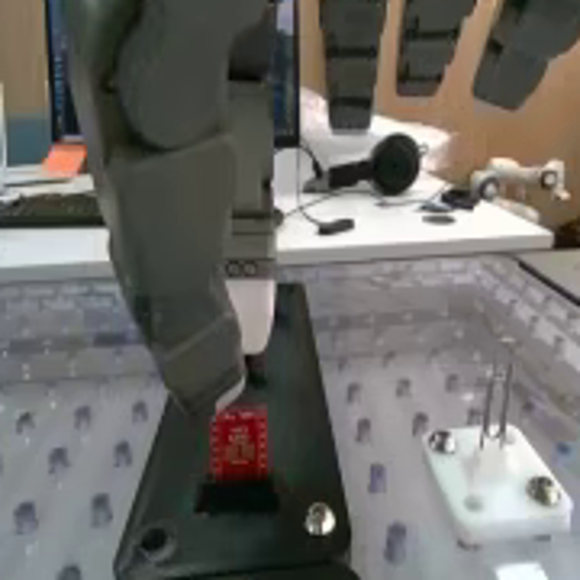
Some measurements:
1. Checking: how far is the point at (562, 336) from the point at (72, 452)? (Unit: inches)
9.9 inches.
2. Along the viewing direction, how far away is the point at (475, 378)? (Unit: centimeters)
21.4 centimeters.
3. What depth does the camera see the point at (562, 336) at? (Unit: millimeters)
243 millimeters.
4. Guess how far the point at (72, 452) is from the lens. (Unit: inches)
7.3 inches.
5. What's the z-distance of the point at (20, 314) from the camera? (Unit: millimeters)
309 millimeters.
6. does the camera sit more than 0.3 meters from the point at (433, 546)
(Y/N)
N.
